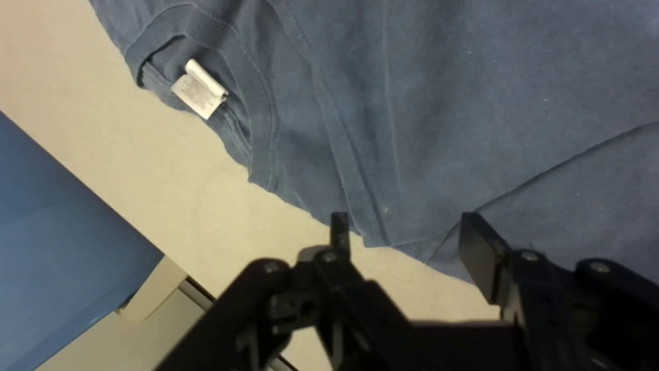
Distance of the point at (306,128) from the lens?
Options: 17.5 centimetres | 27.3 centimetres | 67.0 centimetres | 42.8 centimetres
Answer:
27.3 centimetres
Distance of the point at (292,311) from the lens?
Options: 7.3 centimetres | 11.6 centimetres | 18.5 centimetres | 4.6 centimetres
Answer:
11.6 centimetres
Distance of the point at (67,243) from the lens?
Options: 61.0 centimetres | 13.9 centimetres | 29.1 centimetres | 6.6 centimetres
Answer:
61.0 centimetres
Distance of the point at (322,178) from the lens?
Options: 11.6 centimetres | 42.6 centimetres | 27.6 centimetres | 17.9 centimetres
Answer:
27.6 centimetres
